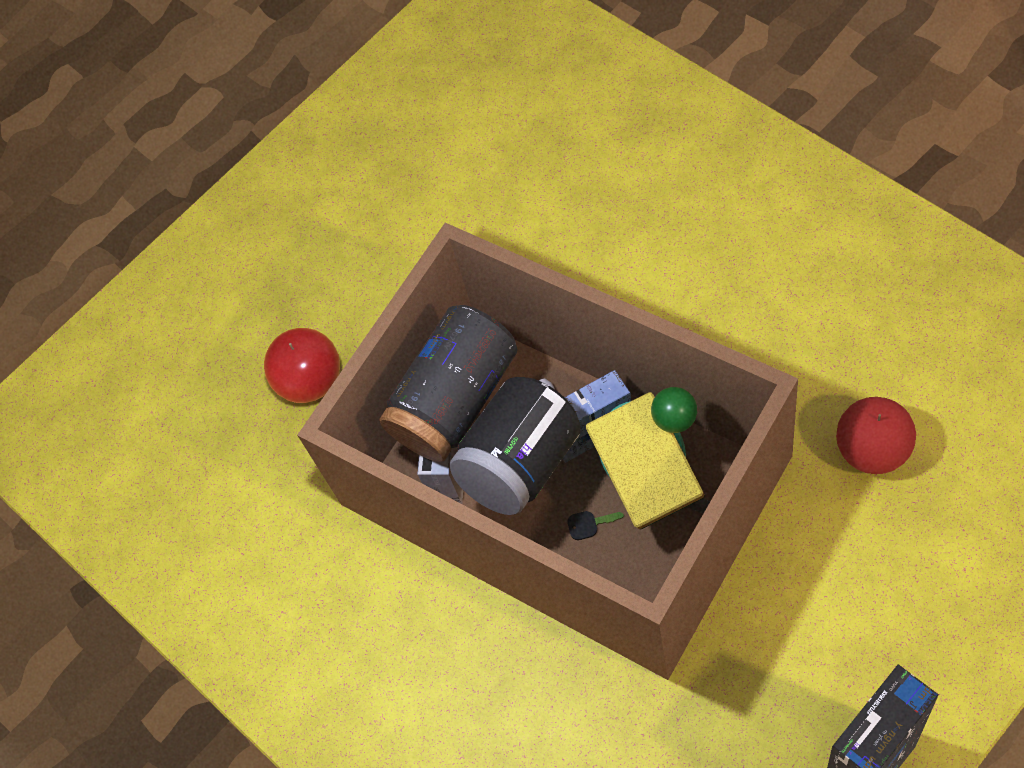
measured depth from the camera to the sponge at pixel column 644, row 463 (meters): 1.4
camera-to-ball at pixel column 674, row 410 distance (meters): 1.3
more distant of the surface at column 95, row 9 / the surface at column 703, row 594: surface at column 95, row 9
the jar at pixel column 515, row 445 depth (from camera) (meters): 1.3
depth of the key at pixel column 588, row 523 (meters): 1.5
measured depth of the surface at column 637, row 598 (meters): 1.2
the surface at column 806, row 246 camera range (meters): 1.6
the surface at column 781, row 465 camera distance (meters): 1.4
